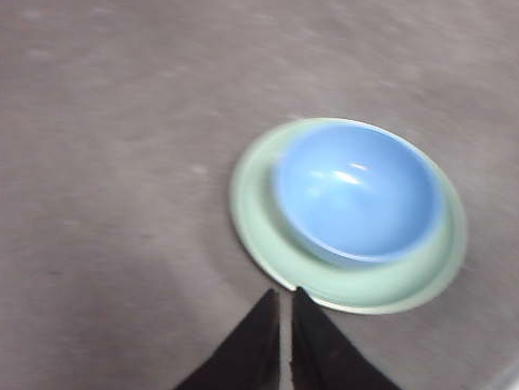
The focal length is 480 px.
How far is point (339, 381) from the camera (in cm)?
7.9
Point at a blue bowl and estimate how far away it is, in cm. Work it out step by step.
Location: (357, 193)
Edge pixels: (321, 126), (394, 259)
Size in pixels = sqrt((394 - 321)^2 + (259 - 126)^2) = 152 px
Real size ≈ 13.6 cm
Distance = focal length * real size / size in pixels = 480 * 13.6 / 152 = 42.9 cm
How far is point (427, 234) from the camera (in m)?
0.393
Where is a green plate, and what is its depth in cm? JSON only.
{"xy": [402, 284], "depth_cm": 40.6}
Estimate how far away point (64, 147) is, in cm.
46.1
